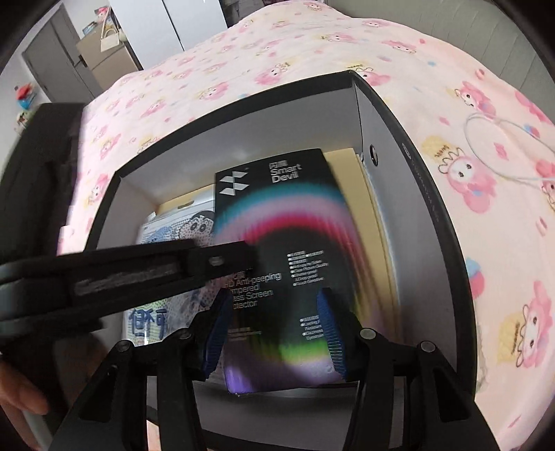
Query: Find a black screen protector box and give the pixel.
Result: (278,243)
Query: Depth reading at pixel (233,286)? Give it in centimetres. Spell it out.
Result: fourteen centimetres
